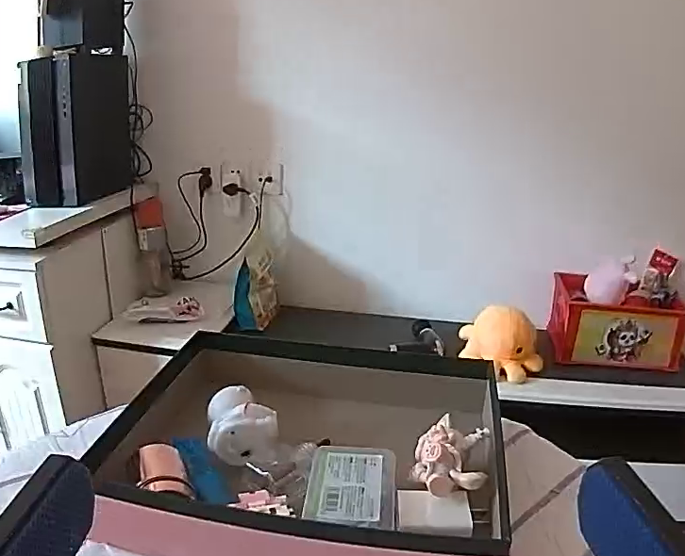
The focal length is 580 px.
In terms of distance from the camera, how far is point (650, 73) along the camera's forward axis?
1281 mm

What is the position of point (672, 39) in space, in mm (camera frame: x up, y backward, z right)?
(627, -1243, 856)

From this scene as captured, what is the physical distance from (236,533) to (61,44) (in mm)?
1308

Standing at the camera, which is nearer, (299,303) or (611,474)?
(611,474)

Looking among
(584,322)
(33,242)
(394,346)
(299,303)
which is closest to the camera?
(33,242)

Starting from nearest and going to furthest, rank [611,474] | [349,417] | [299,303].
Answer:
[611,474]
[349,417]
[299,303]

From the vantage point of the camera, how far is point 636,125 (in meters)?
1.326

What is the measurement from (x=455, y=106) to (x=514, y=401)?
732mm

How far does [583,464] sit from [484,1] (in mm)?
1222

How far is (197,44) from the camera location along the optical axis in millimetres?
1455

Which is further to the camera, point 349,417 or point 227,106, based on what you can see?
point 227,106

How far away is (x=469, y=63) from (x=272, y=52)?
19.91 inches

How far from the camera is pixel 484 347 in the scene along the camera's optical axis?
4.109 feet

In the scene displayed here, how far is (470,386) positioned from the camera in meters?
0.517

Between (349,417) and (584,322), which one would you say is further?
(584,322)

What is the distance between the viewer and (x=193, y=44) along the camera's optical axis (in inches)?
57.26

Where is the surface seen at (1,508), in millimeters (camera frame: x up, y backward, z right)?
(-172, -358, -256)

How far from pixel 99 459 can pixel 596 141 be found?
1.369m

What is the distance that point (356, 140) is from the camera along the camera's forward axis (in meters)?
1.462

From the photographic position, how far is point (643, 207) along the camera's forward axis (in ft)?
4.519

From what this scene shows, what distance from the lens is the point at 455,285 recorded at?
4.997 feet

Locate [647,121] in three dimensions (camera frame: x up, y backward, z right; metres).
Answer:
(0.410, -1.315, 0.786)

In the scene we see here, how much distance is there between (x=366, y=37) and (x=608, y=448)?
114.5 cm
